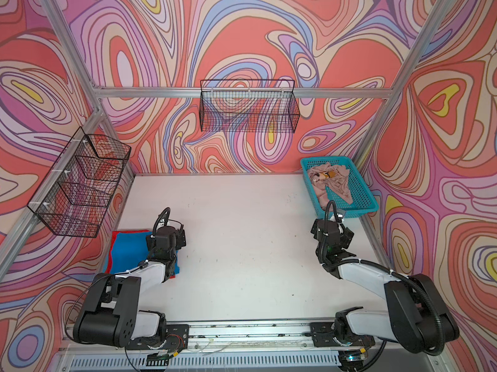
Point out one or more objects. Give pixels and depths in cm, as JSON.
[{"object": "aluminium horizontal back bar", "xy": [98, 90], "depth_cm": 89.5}, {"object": "aluminium frame corner post", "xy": [390, 108], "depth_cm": 97.3}]
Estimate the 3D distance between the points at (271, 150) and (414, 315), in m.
0.894
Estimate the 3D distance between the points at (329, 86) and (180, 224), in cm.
81.6
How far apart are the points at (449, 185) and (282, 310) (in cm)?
66.7
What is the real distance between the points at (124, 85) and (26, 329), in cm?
87.8
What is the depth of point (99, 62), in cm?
85.2
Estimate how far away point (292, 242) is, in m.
0.987
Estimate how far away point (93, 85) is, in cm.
88.7
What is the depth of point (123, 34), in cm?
79.0
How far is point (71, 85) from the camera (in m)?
0.823
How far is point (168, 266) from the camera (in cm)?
68.9
